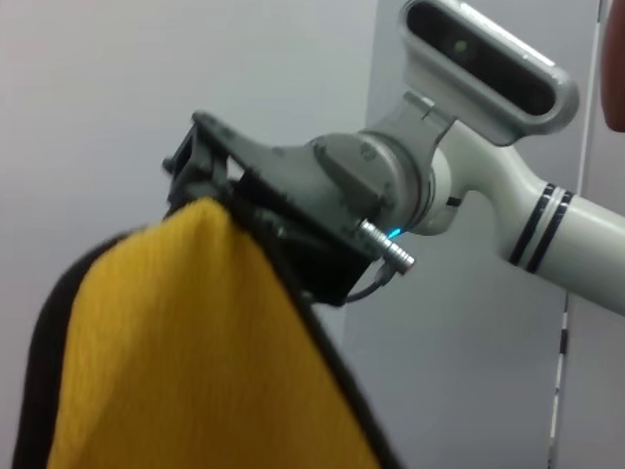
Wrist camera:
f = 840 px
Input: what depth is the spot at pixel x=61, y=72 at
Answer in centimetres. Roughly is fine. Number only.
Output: 85
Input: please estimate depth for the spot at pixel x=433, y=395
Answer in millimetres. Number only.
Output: 1371
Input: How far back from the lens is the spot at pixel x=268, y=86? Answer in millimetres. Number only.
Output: 848
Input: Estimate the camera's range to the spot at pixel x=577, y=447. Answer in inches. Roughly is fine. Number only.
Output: 54
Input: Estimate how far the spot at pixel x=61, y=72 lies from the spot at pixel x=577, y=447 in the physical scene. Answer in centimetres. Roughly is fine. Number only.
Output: 100
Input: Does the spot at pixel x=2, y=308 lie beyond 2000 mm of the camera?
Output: no
